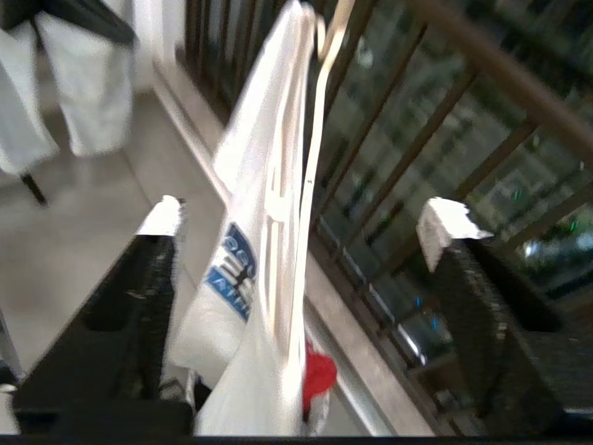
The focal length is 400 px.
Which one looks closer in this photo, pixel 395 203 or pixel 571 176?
pixel 571 176

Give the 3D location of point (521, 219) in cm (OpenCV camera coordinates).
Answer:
(37.7, -0.5, 69.3)

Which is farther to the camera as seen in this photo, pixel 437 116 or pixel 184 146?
pixel 184 146

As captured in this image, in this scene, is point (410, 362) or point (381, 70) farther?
point (410, 362)

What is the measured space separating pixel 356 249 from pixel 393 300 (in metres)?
0.168

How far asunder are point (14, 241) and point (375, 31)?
4.664ft

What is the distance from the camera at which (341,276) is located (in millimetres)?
1216

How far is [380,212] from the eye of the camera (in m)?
1.000

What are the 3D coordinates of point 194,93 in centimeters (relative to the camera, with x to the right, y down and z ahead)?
(-41.3, -51.8, 158.1)

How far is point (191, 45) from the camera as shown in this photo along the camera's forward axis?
5.089ft

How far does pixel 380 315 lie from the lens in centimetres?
114.7

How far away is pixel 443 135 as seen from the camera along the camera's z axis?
2.495ft

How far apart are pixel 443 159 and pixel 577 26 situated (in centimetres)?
28.8

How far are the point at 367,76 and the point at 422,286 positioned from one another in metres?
0.499

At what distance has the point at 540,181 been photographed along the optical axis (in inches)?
25.26

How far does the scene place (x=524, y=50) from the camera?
612 millimetres

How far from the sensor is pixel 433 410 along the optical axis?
1053mm
